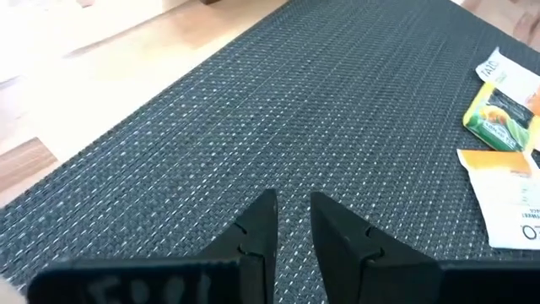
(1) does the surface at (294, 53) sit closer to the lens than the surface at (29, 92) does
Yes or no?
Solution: no
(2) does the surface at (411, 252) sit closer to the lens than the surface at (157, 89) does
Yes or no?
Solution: yes
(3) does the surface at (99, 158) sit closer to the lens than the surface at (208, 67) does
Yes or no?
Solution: yes
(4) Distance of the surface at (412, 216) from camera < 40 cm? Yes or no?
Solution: yes
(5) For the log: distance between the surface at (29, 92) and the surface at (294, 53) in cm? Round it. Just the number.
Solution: 20
